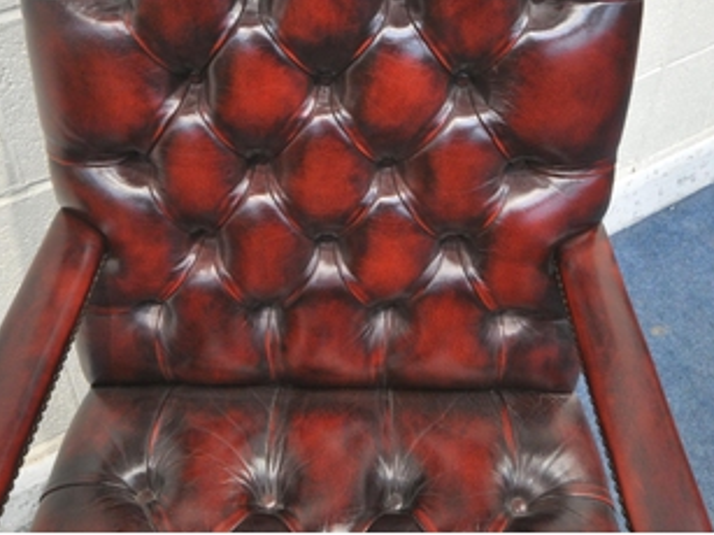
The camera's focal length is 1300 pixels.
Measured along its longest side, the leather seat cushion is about 51.1 cm.
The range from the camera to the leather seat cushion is 121.9 cm.
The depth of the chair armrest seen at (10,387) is 106.5 cm.
